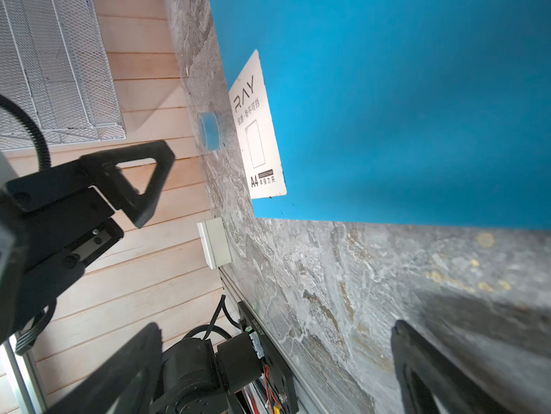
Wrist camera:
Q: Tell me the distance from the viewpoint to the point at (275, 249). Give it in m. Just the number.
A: 0.232
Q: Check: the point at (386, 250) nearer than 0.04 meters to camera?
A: No.
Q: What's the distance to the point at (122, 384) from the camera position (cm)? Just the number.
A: 7.1
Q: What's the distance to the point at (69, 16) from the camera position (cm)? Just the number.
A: 38.7
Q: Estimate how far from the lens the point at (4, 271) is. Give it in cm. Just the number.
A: 8.2
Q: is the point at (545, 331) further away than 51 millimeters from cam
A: Yes.
